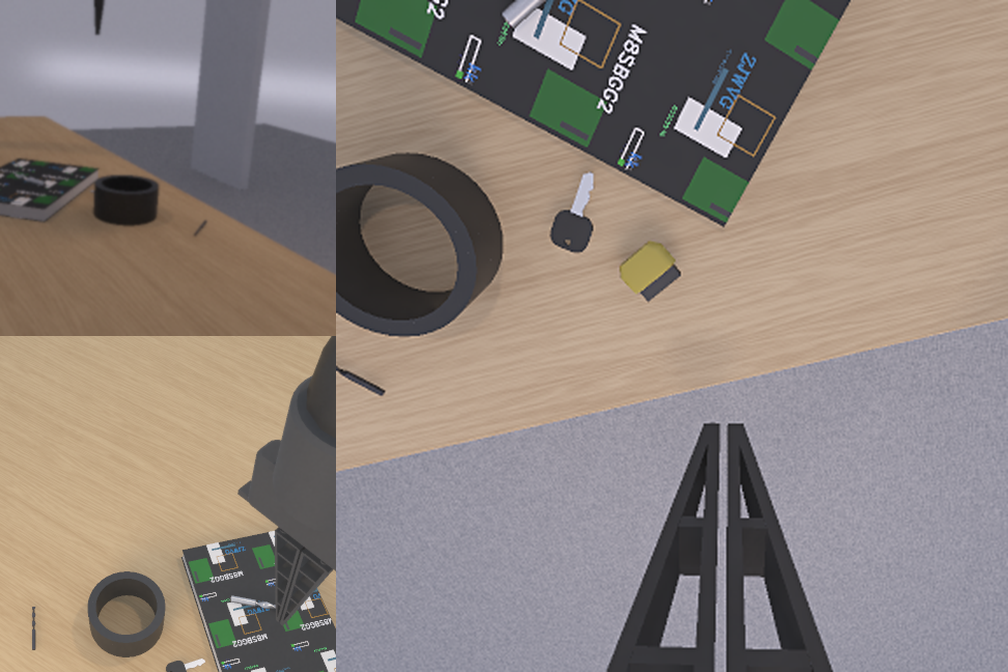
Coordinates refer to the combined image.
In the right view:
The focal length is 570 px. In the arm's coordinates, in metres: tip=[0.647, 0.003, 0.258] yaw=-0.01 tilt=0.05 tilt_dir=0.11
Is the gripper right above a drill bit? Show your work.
Drill bit: pixel (343, 373)
Spot straight below the gripper: (706, 201)
Offset right in the image ≈ -0.246 m
Offset up in the image ≈ -0.118 m
Image right, in the arm's axes = (cos(yaw), sin(yaw)) = (cos(-0.01), sin(-0.01)) = (1.000, -0.010)
Image up, in the arm's axes = (-sin(yaw), cos(yaw)) = (0.010, 1.000)
Move = offset right × image right + offset up × image up = -0.246 × (1.000, -0.010) + (-0.118) × (0.010, 1.000) = (-0.247, -0.116) m
Target = tip + move = (0.647, 0.003) + (-0.247, -0.116) = (0.400, -0.113) m
Length of the move = √((-0.247)² + (-0.116)²) = 0.273 m
Lined up (within 0.02 m)? 0.273 ≥ 0.02, so no
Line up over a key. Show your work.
Key: pixel (574, 221)
Spot straight below the gripper: (706, 201)
Offset right in the image ≈ -0.080 m
Offset up in the image ≈ -0.015 m
Image right, in the arm's axes = (cos(yaw), sin(yaw)) = (cos(-0.01), sin(-0.01)) = (1.000, -0.010)
Image up, in the arm's axes = (-sin(yaw), cos(yaw)) = (0.010, 1.000)
Move = offset right × image right + offset up × image up = -0.080 × (1.000, -0.010) + (-0.015) × (0.010, 1.000) = (-0.080, -0.014) m
Target = tip + move = (0.647, 0.003) + (-0.080, -0.014) = (0.567, -0.011) m
Length of the move = √((-0.080)² + (-0.014)²) = 0.081 m
Lined up to begin with (within 0.02 m)? 0.081 ≥ 0.02, so no
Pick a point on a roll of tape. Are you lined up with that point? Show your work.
Roll of tape: pixel (356, 268)
Spot straight below the gripper: (706, 201)
Offset right in the image ≈ -0.209 m
Offset up in the image ≈ -0.039 m
Image right, in the arm's axes = (cos(yaw), sin(yaw)) = (cos(-0.01), sin(-0.01)) = (1.000, -0.010)
Image up, in the arm's axes = (-sin(yaw), cos(yaw)) = (0.010, 1.000)
Move = offset right × image right + offset up × image up = -0.209 × (1.000, -0.010) + (-0.039) × (0.010, 1.000) = (-0.209, -0.037) m
Target = tip + move = (0.647, 0.003) + (-0.209, -0.037) = (0.438, -0.034) m
Length of the move = √((-0.209)² + (-0.037)²) = 0.212 m
Lined up (within 0.02 m)? 0.212 ≥ 0.02, so no
